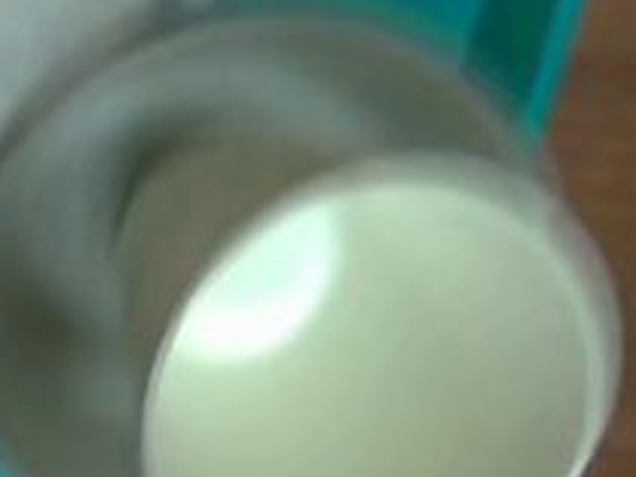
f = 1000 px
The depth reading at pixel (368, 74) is 19.8 centimeters.
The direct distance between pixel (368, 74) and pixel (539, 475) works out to 7.8 centimeters.
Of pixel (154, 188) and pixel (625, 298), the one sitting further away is pixel (625, 298).
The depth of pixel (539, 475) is 17.2 centimeters.
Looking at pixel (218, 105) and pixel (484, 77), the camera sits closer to pixel (218, 105).
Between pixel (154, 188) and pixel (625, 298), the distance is 13.9 centimeters.
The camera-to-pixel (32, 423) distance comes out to 20.9 centimeters.
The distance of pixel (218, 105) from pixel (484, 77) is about 7.3 centimeters.
